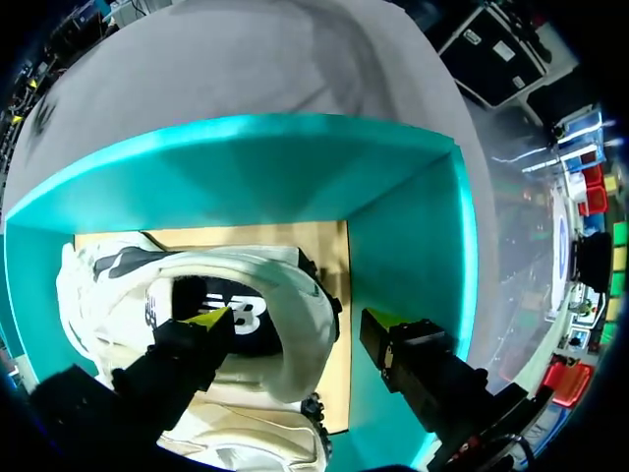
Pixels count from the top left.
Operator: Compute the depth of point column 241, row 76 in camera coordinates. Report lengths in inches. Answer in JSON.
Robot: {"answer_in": 7.6}
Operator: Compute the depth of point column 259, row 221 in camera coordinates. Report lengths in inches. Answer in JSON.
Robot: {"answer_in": 6.7}
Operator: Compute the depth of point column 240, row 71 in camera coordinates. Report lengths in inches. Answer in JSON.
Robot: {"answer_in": 7.6}
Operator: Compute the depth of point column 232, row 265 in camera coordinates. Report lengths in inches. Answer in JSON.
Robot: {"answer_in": 3.7}
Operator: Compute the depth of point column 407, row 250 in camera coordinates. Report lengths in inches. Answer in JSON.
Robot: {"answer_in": 3.9}
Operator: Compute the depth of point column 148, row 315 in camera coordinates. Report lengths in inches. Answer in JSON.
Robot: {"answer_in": 3.4}
